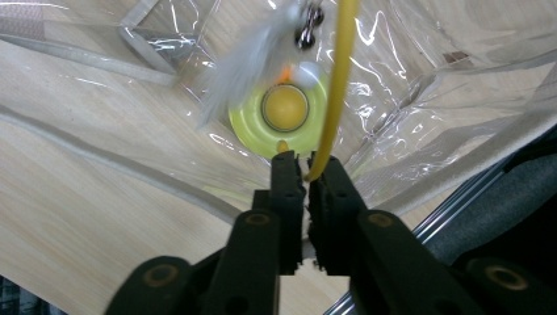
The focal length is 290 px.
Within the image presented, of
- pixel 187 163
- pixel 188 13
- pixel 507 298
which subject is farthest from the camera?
pixel 187 163

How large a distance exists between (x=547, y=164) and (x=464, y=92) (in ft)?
3.967

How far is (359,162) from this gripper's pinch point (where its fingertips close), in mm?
200

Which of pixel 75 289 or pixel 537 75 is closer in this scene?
pixel 75 289

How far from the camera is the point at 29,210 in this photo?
10.18 inches

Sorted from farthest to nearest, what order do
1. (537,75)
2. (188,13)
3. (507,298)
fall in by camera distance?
1. (537,75)
2. (188,13)
3. (507,298)

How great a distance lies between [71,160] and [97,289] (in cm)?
13.4

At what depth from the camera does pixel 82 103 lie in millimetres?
245

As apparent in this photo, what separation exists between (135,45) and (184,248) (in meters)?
0.197

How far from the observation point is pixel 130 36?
236 millimetres

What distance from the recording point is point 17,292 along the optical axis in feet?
0.940

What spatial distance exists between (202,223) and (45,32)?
19.6 centimetres

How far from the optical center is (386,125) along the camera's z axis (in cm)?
29.4

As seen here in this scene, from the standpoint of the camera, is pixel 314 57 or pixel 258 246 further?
pixel 314 57

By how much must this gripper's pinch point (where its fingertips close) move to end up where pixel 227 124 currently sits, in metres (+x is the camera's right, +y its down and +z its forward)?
(-0.056, -0.038, 0.157)

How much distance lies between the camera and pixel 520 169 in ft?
3.678

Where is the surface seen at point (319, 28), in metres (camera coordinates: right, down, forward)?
(0.038, -0.117, 0.258)

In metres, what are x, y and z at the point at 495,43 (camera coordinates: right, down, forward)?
(0.230, -0.120, 0.299)

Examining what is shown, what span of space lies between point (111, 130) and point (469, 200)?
1.262 meters

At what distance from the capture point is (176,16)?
241 mm

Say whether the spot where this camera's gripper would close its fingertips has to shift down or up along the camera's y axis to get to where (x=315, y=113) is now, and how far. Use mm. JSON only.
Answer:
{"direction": "up", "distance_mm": 40}

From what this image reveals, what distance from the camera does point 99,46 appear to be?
0.234 metres

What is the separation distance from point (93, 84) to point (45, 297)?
0.708 ft

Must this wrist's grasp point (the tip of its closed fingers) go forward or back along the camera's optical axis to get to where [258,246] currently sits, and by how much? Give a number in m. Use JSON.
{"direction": "back", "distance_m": 0.051}

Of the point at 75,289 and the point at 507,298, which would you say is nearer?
the point at 507,298

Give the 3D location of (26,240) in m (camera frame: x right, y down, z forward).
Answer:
(-0.234, 0.078, 0.264)

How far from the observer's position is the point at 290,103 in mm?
215
